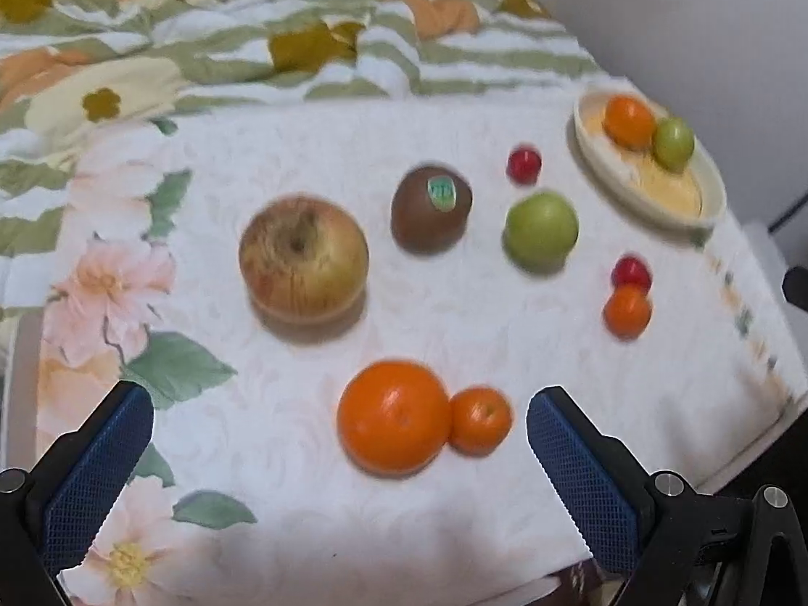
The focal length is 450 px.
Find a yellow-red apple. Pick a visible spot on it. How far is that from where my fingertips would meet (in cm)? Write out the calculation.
Where the fingertips would meet: pixel (342, 374), depth ~ 13.1 cm
Yellow-red apple: pixel (304, 258), depth ~ 22.7 cm
Ahead = object depth - fingertip depth = 22.7 - 13.1 = 9.6 cm
Right of the fingertips ~ -1.9 cm
Down from the fingertips ~ -3.5 cm
Distance = sqrt(ahead**2 + right**2 + down**2) = sqrt(9.6**2 + (-1.9)**2 + (-3.5)**2) = 10.4 cm
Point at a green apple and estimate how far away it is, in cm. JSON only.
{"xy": [541, 232], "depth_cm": 27.5}
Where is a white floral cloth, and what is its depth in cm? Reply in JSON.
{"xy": [272, 512], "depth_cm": 20.2}
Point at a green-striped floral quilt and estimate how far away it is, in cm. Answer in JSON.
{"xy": [199, 26], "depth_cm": 76.2}
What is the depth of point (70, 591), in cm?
15.4
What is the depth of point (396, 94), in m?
0.643
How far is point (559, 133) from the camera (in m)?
0.405
